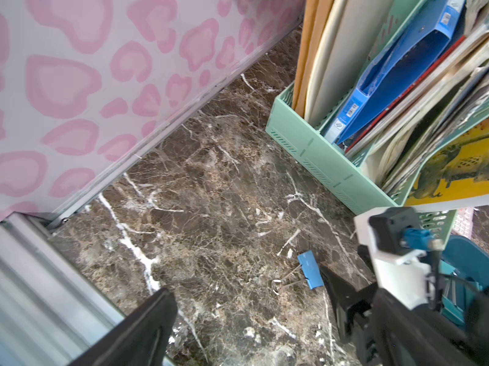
How far is the blue clip at x=306, y=258 in front of your fingers, counting only the direction they point in millimetres? Roughly is fine. Reply in plain English.
Answer:
Counting only the direction the gripper points, the blue clip at x=306, y=258 is ahead of the jaw tips by 177 mm.
Give me the side offset to the blue clip at x=306, y=258, measured from the fingertips. Report lengths in millimetres. Roughly is fine. Reply in plain English.
Answer:
The lateral move that lines the hand up with the blue clip at x=306, y=258 is 54 mm to the right.
